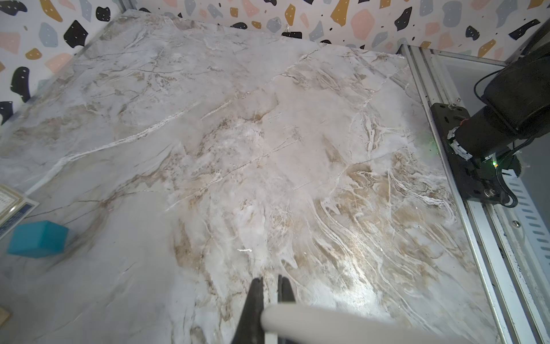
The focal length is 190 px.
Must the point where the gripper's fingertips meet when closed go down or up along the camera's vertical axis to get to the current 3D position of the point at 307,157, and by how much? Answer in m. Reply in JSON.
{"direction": "up", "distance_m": 0.084}

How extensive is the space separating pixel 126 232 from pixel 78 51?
1.408 feet

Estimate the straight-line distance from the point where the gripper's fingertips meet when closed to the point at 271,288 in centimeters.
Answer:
14.7

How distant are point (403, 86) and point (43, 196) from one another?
0.66 metres

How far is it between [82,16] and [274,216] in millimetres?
578

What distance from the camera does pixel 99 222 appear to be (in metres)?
0.24

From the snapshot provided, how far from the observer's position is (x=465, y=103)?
420 millimetres

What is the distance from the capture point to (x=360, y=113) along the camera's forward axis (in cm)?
37.7

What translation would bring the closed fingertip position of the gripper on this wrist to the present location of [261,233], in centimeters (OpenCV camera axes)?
(-1.4, 1.6, 15.8)

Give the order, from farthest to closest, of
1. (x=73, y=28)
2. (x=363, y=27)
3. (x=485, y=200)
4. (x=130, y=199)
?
(x=363, y=27), (x=73, y=28), (x=485, y=200), (x=130, y=199)

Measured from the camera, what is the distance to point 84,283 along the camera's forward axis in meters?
0.21

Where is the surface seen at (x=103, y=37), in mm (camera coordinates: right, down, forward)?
(-363, -286, 417)

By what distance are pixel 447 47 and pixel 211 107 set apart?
2.045ft

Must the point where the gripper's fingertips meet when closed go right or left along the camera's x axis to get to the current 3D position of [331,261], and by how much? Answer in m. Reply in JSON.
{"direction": "right", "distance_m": 0.075}

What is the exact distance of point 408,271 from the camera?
24.7cm

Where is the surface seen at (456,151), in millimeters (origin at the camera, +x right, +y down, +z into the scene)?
(322, -46, 336)

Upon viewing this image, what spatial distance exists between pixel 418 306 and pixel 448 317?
3.6 cm

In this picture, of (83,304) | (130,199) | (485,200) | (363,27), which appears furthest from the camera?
(363,27)

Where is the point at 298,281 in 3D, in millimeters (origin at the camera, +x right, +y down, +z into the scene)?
(32, 115, 230)

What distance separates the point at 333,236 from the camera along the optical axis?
26.0 cm

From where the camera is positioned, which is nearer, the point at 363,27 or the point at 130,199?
the point at 130,199

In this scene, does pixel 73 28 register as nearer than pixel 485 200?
No

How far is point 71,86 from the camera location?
0.35 m

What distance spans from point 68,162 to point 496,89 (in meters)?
0.61

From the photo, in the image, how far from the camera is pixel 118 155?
0.29 meters

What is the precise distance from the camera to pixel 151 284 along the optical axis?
21.7cm

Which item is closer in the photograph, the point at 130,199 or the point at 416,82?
the point at 130,199
